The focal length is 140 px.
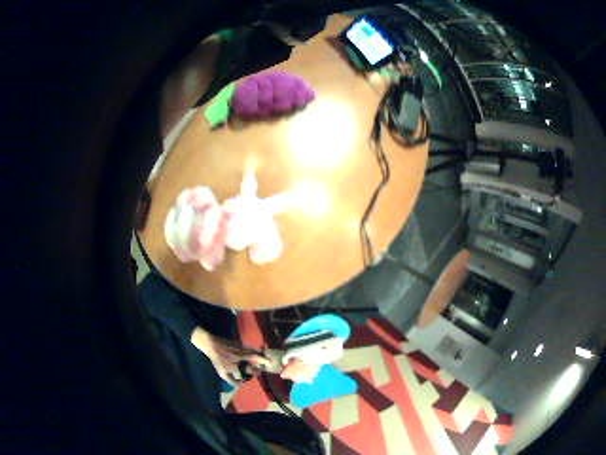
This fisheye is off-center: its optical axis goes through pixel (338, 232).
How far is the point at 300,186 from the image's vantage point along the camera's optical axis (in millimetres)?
239

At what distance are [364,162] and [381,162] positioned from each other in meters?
0.044

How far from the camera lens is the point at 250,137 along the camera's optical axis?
0.570 ft

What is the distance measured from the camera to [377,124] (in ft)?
0.839

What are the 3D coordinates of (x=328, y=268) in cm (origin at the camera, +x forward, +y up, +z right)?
(32.2, -8.2, -2.4)

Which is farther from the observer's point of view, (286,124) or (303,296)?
(303,296)

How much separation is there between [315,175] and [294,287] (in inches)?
9.26

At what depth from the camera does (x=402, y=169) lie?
0.338 m

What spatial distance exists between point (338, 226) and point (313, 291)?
0.538 feet

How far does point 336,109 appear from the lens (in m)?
0.216

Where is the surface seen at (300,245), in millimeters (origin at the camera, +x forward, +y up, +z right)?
(273, -25, -75)

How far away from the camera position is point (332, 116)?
8.63 inches

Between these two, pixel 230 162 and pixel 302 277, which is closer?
pixel 230 162

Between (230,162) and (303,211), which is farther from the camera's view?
(303,211)

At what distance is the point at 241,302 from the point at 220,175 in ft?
0.817

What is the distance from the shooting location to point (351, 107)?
0.226 metres

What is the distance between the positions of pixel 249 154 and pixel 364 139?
0.733 ft

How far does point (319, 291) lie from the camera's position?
33.2cm

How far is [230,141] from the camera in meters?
0.159

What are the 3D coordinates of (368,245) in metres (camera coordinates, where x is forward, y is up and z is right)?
(0.350, -0.032, 0.072)

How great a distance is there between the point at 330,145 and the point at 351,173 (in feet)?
0.229
